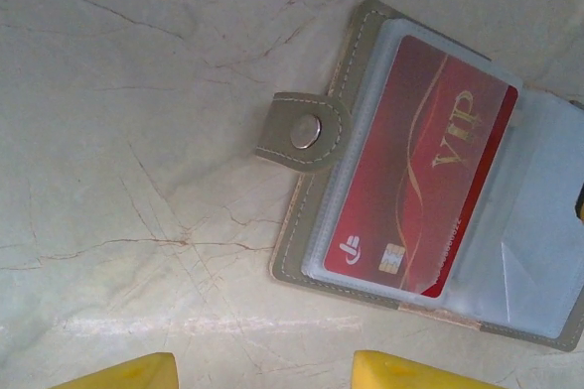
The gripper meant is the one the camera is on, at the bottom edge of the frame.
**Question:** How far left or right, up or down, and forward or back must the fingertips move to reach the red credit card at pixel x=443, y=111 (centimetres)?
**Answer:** 6.5 right; 4.8 up; 7.5 forward

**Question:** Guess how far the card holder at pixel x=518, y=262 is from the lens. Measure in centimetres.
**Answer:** 16.4

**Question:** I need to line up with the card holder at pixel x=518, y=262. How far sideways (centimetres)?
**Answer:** 10.9 right

